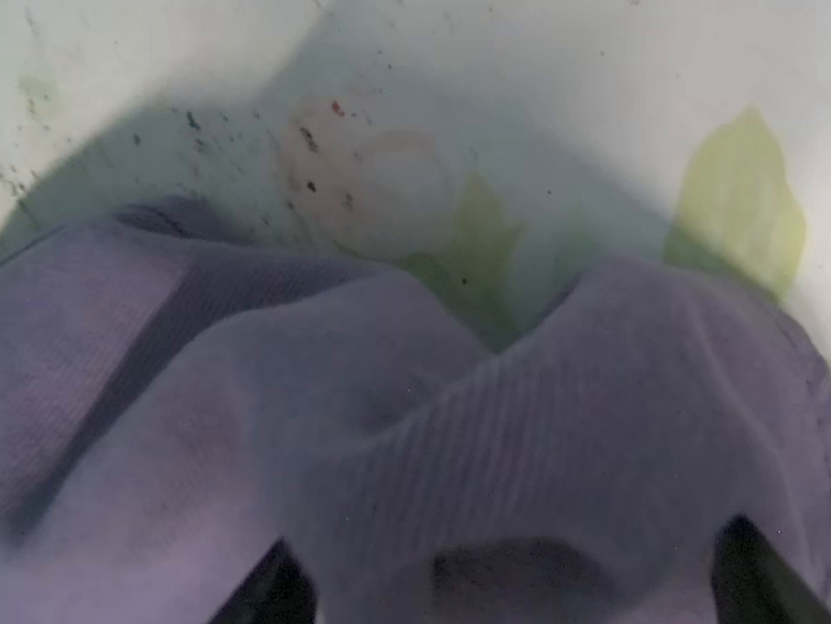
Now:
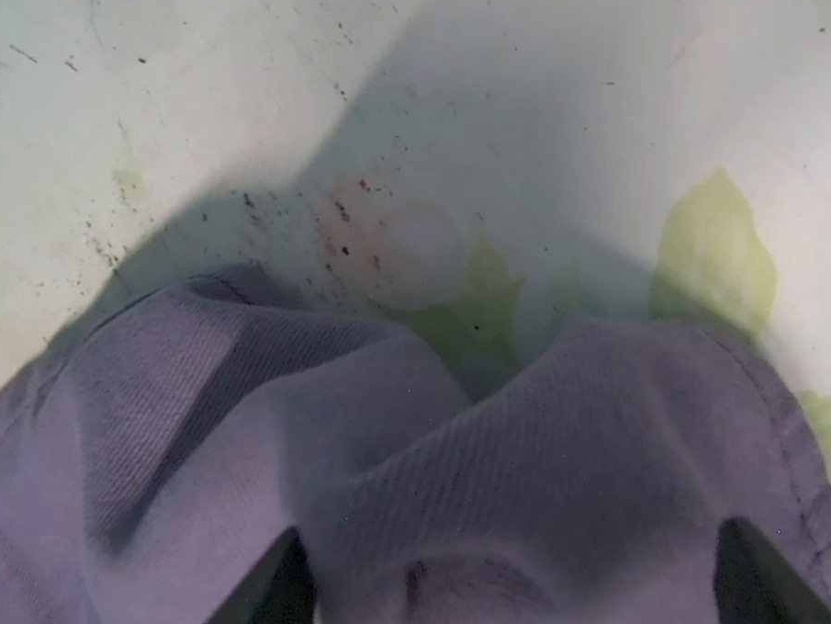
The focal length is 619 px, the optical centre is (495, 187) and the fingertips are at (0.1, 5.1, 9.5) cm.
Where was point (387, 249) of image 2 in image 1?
[362, 186]
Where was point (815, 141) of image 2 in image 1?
out of view
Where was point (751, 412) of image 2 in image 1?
[790, 372]
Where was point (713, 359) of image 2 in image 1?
[750, 311]
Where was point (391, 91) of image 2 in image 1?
out of view
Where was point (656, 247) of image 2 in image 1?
[675, 194]
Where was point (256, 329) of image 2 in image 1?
[206, 268]
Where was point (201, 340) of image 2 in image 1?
[134, 280]
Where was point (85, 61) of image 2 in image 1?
out of view
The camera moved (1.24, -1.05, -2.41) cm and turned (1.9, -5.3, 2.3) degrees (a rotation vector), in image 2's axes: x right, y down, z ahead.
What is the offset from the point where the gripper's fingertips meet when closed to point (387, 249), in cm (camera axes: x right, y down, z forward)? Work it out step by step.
Match in image 1: (362, 186)
Lens distortion: small, but non-square pixels can throw off triangulation
Estimated depth ≈ 17.4 cm
Right of the camera = (x − centre x) × depth ÷ focal length = (387 − 495) × 17.4 ÷ 619 = -3.0 cm
Down from the camera = (y − centre y) × depth ÷ focal length = (249 − 187) × 17.4 ÷ 619 = 1.7 cm
From the fingertips = (right, down, depth) − fingertips = (-3.0, 1.7, 17.4) − (0.1, 5.1, 9.5) = (-3.1, -3.4, 7.9) cm
Between the fingers? no
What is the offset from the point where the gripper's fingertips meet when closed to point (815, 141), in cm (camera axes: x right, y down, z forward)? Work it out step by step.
Match in image 1: out of view, so can't triangulate
Estimated depth ≈ 15.5 cm
Right of the camera = (x − centre x) × depth ÷ focal length = (815 − 495) × 15.5 ÷ 619 = 8.0 cm
Down from the camera = (y − centre y) × depth ÷ focal length = (141 − 187) × 15.5 ÷ 619 = -1.2 cm
From the fingertips = (right, down, depth) − fingertips = (8.0, -1.2, 15.5) − (0.1, 5.1, 9.5) = (7.9, -6.3, 6.0) cm
Between the fingers? no
